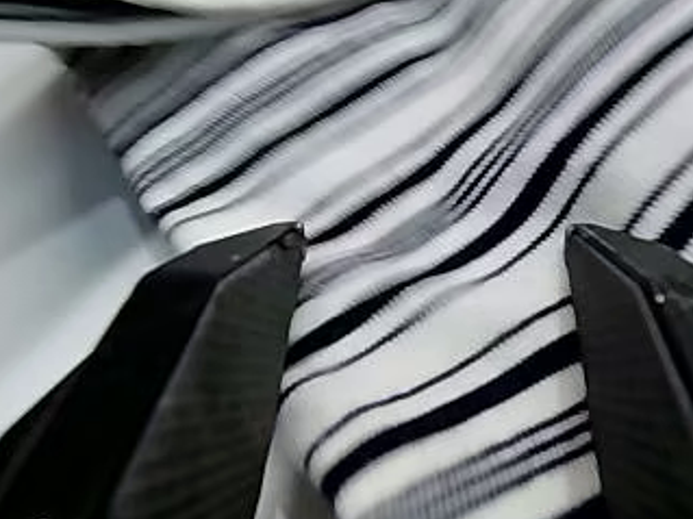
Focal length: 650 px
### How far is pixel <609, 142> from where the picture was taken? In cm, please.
10

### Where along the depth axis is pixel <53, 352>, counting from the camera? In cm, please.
13

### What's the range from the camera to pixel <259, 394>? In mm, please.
82

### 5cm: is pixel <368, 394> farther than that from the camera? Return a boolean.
true

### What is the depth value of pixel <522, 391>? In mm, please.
89

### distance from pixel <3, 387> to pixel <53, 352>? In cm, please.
1

